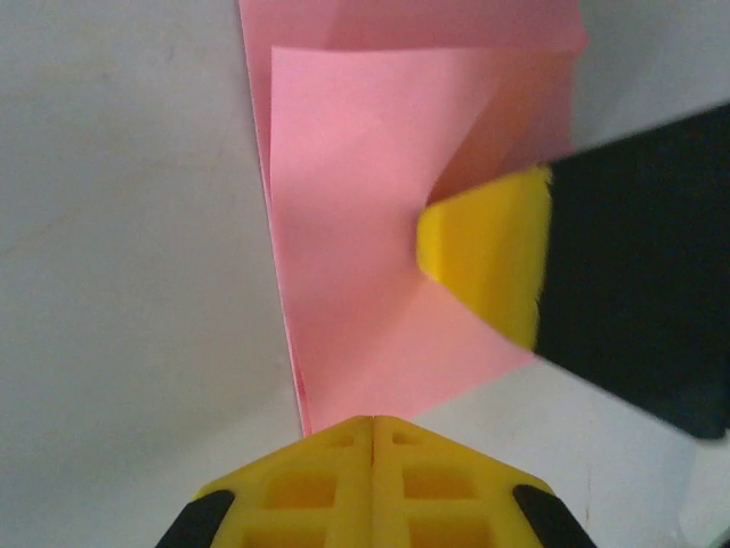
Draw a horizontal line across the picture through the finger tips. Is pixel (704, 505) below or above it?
below
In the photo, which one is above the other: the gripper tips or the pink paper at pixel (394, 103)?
the pink paper at pixel (394, 103)
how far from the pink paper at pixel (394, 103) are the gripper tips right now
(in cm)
about 7.4 cm
